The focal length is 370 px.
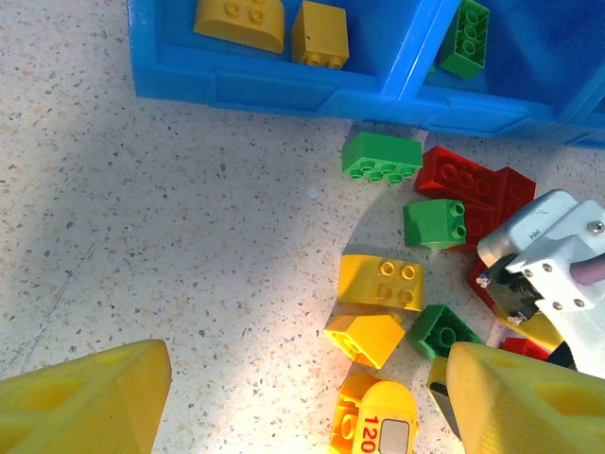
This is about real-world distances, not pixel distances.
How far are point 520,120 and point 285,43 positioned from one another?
0.18 meters

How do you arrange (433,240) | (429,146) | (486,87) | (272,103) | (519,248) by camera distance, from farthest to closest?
(486,87), (429,146), (433,240), (272,103), (519,248)

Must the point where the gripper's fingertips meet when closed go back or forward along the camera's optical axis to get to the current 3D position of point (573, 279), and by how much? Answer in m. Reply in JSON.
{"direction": "forward", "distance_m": 0.021}

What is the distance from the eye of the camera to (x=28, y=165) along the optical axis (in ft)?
0.68

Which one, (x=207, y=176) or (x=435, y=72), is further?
(x=435, y=72)

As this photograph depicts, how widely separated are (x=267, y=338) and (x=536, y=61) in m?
0.30

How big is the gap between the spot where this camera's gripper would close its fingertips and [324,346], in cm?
15.3

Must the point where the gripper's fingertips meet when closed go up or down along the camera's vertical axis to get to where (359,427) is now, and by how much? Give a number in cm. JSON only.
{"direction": "down", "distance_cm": 7.8}

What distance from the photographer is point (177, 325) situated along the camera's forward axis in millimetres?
214

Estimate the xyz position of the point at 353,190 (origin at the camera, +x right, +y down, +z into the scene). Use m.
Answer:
(0.037, -0.026, 0.270)

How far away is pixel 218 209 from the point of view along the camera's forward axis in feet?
0.77

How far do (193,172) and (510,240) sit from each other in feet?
0.60

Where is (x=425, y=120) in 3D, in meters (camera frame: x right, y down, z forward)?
(0.087, -0.075, 0.260)

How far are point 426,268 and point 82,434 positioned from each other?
25.3cm

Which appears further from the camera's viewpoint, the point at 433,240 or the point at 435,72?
the point at 435,72

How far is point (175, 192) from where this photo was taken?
0.751ft

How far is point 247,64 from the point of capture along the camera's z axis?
20.0 centimetres

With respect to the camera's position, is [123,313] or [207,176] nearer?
[123,313]

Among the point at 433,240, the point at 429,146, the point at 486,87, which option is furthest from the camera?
the point at 486,87

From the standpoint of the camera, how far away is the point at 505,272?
14.2cm

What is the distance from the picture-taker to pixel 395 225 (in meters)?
0.28

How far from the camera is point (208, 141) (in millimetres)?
243

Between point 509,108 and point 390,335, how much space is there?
0.600 feet

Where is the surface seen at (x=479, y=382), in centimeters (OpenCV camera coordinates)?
(3.7, 3.3, 7.7)

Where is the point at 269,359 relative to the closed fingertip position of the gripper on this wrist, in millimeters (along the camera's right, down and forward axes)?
(-21, 48, 134)

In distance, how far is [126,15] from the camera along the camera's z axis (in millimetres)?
242

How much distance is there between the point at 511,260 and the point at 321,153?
15.6 centimetres
